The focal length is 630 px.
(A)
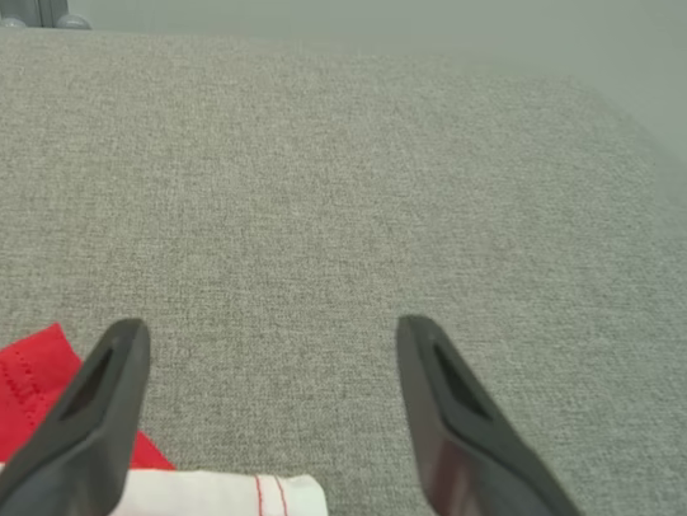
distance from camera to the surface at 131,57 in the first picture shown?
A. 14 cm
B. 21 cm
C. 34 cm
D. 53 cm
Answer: C. 34 cm
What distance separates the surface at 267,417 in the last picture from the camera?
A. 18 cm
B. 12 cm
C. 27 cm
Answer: A. 18 cm
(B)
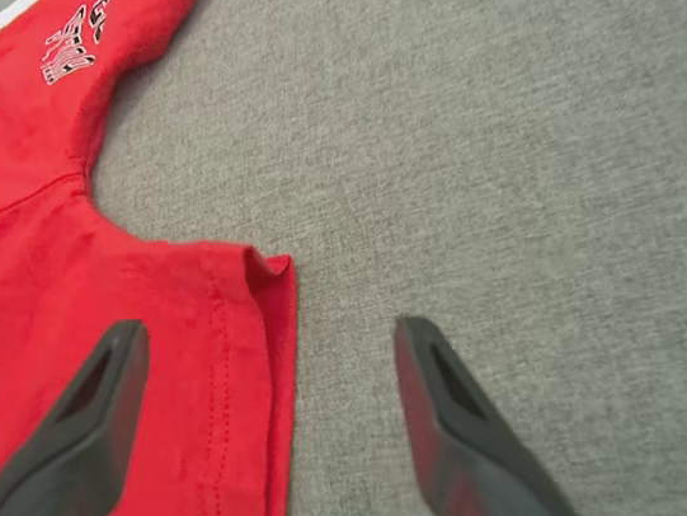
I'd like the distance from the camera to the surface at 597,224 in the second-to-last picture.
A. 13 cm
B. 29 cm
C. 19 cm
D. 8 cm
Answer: B. 29 cm
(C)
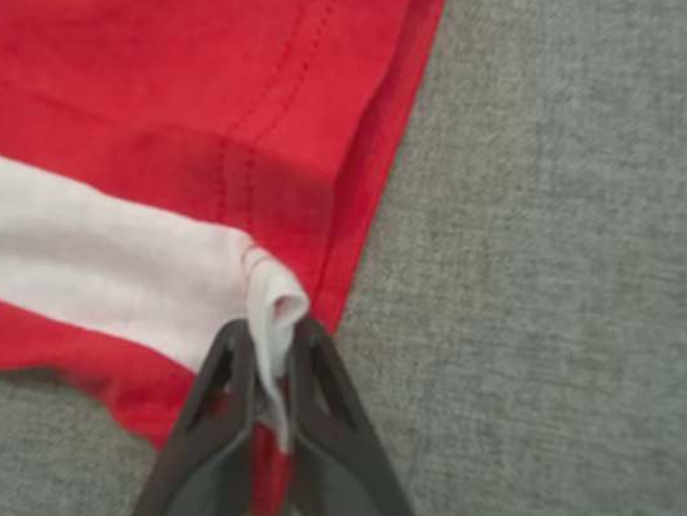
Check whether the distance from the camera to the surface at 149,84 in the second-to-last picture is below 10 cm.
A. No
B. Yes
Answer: A. No
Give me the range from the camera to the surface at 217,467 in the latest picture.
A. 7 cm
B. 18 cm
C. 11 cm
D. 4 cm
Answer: A. 7 cm
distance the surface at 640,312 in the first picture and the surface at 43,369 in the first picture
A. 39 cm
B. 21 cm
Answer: B. 21 cm
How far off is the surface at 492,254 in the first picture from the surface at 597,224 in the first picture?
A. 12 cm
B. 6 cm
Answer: B. 6 cm
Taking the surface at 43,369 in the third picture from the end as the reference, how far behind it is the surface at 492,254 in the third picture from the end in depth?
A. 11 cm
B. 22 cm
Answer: A. 11 cm
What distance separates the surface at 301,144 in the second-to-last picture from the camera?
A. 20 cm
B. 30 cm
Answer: A. 20 cm
